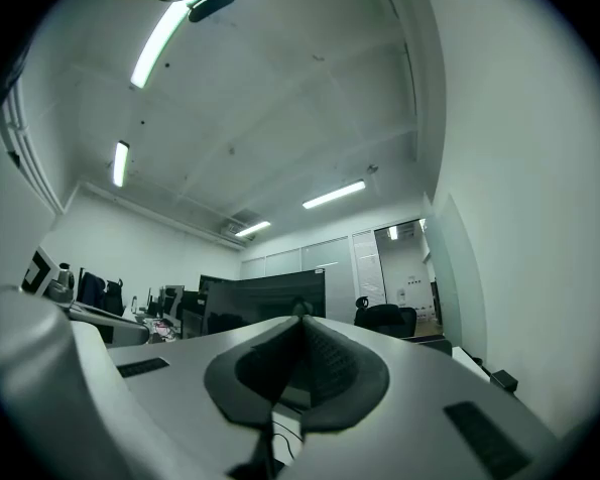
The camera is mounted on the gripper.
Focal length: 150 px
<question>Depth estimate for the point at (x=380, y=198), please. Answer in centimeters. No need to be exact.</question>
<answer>326 cm</answer>
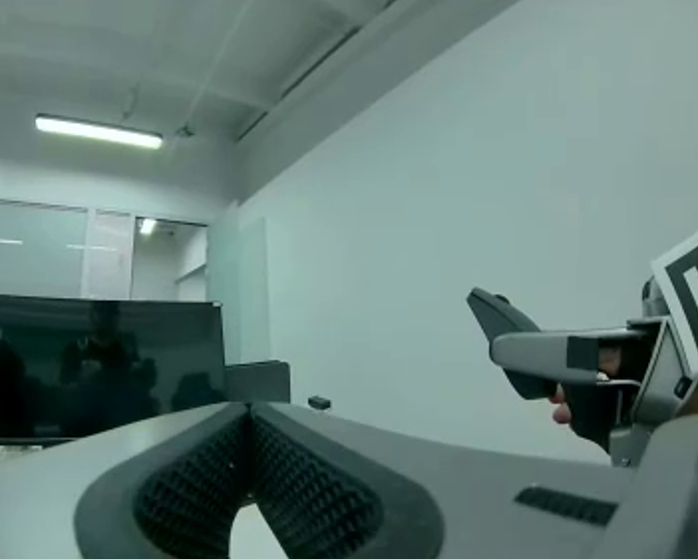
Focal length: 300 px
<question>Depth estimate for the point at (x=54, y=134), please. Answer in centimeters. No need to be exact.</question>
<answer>226 cm</answer>
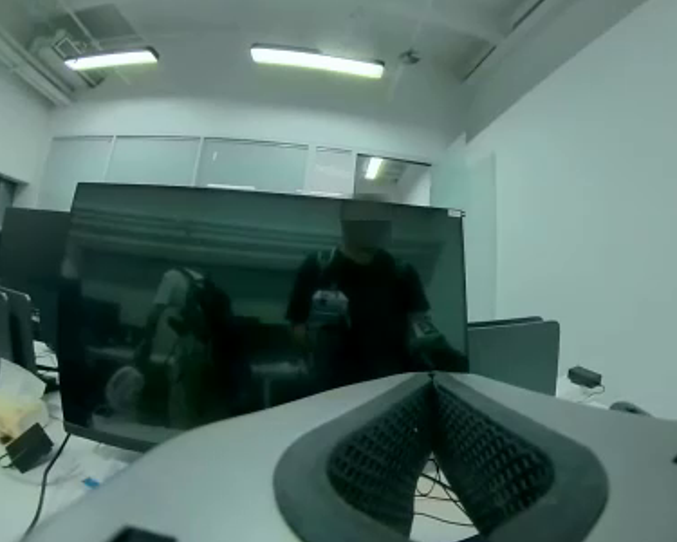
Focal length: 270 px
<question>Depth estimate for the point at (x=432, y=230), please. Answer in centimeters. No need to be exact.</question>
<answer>43 cm</answer>
